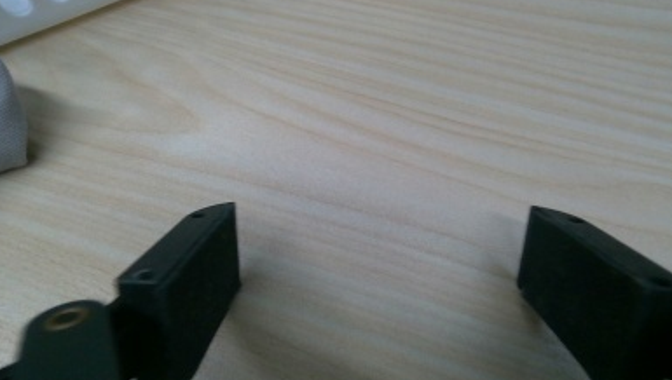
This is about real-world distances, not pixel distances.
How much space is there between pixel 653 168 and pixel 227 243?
0.434 ft

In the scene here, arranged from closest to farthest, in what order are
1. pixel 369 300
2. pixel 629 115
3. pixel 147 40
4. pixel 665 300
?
pixel 665 300 < pixel 369 300 < pixel 629 115 < pixel 147 40

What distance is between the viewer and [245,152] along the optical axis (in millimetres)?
126

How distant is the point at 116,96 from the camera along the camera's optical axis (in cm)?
13.8

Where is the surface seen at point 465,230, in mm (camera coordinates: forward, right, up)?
(111, 38, -12)

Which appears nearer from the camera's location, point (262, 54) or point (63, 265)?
point (63, 265)

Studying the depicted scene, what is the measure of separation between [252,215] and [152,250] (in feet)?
0.158

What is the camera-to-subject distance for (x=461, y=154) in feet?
0.406

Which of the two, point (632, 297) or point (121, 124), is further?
point (121, 124)

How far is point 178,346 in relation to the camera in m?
0.062

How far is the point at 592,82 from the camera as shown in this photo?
0.451 ft

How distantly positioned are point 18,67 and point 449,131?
0.162 m

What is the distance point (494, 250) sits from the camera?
0.354ft

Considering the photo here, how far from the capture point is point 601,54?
0.144 m

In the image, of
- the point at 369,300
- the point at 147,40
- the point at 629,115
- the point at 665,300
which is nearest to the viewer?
the point at 665,300

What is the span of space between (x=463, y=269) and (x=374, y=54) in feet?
0.286

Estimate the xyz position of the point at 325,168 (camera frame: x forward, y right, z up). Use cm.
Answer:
(12.2, -0.3, 0.7)

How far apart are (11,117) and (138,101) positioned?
0.036 metres

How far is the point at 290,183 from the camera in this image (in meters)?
0.120

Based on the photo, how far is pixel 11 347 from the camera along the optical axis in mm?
97

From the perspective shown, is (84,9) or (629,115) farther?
(84,9)

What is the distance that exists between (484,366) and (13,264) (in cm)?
13.2

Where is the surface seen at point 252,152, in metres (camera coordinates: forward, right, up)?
(0.126, -0.028, 0.012)
